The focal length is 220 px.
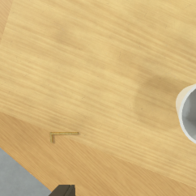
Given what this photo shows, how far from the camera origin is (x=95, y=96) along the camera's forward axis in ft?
1.047

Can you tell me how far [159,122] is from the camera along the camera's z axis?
1.014ft

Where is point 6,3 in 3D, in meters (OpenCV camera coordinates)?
(-0.114, -0.120, 0.324)

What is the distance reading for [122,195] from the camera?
330mm

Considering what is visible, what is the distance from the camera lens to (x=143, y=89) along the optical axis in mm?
307

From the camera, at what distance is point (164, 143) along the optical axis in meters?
0.311

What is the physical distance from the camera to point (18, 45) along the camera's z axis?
0.328 meters

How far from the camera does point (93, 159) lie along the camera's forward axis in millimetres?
331

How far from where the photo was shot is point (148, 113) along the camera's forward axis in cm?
31.0

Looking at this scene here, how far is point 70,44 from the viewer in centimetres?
31.6

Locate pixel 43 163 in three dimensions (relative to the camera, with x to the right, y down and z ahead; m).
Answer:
(-0.077, 0.097, 0.343)
